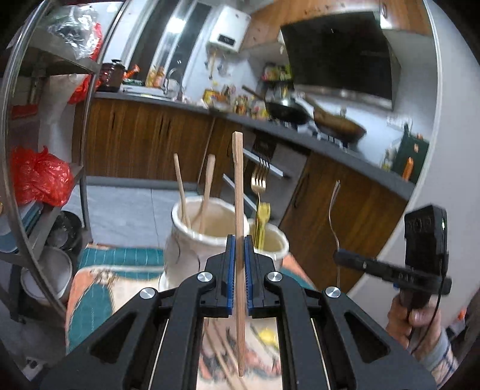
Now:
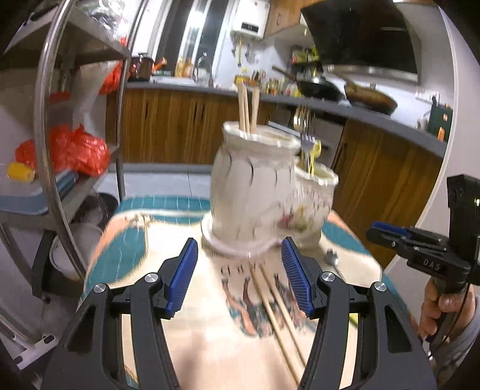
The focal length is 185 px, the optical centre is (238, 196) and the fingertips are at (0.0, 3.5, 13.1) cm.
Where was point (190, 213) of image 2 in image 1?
[148, 268]
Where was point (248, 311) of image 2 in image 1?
[204, 361]
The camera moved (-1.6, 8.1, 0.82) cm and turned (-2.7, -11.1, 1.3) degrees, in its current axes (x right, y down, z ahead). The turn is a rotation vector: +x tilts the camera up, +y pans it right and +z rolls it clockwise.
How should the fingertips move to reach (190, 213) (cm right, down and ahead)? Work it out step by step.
In image 1: (148, 268)
Lens distortion: too large to triangulate
Depth ~ 28.1 cm
Right of the camera = (x - centre x) * depth / focal length = (190 - 238) * 28.1 / 185 = -7.3 cm
Down from the camera = (y - centre y) * depth / focal length = (213 - 196) * 28.1 / 185 = 2.6 cm
From the fingertips = (right, down, depth) - fingertips = (-7.3, 2.6, 28.1) - (0.0, 3.5, 13.1) = (-7.3, -0.9, 15.0) cm
Between the fingers? no
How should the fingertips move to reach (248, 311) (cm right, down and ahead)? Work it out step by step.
In image 1: (204, 361)
Lens distortion: too large to triangulate
Depth ~ 16.4 cm
Right of the camera ~ 1.1 cm
Down from the camera ~ 11.8 cm
From the fingertips = (right, down, depth) - fingertips = (1.1, 11.8, 16.4) - (0.0, 3.5, 13.1) = (1.1, 8.3, 3.3) cm
Between the fingers? no
